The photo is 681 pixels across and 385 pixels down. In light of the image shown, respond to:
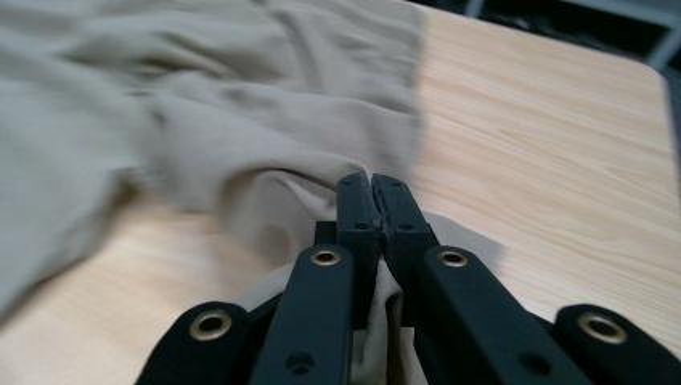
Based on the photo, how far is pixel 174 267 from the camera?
18.3cm

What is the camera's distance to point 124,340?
160 millimetres

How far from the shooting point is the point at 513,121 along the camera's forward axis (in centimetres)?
27.2

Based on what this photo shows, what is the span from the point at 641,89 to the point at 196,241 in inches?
15.24

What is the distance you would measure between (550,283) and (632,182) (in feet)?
0.38

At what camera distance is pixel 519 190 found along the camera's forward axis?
0.23 meters

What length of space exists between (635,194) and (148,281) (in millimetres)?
302

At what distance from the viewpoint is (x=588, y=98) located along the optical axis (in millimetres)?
296

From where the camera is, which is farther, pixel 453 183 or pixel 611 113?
pixel 611 113

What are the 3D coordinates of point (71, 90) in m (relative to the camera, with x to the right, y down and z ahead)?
(-0.196, -0.074, 0.253)

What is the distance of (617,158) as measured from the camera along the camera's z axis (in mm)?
252

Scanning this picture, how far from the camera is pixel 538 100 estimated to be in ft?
0.95

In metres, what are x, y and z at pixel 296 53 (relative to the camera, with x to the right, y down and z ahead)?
(-0.036, -0.116, 0.292)

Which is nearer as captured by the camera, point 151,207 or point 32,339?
point 32,339

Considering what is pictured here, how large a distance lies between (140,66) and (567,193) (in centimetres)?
32.1

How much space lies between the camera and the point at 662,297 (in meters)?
0.19

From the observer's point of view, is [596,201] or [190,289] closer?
[190,289]

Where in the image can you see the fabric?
(241, 151)
